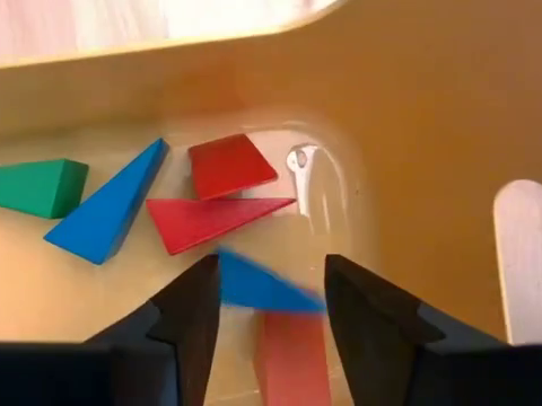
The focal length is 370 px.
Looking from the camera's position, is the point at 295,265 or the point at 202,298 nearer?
the point at 202,298

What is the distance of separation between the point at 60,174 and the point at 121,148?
0.120 feet

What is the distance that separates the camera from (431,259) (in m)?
0.150

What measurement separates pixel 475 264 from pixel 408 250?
0.039 m

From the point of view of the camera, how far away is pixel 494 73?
105 mm

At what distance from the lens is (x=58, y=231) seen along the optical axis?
0.472 ft

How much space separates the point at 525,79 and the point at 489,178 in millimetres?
31

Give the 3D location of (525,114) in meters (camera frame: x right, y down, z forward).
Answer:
(0.066, -0.023, 0.101)

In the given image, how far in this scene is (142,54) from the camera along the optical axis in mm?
111

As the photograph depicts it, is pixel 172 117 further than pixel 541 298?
No

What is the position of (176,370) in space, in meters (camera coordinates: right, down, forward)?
(-0.016, 0.028, 0.059)

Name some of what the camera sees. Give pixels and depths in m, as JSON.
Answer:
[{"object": "green wedge", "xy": [3, 185], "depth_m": 0.146}, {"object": "red flat block", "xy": [293, 350], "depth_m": 0.158}, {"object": "red wedge block", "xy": [212, 217], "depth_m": 0.144}, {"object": "blurred blue wedge block", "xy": [263, 287], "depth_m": 0.156}, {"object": "small red block", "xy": [230, 164], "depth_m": 0.148}]

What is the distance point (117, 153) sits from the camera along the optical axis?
6.95 inches

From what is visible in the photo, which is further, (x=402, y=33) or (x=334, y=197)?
(x=334, y=197)

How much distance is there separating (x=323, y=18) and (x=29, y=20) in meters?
0.154

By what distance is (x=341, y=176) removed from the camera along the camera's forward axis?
0.639 feet

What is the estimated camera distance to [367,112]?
0.165m

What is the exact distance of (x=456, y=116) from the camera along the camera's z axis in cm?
12.3
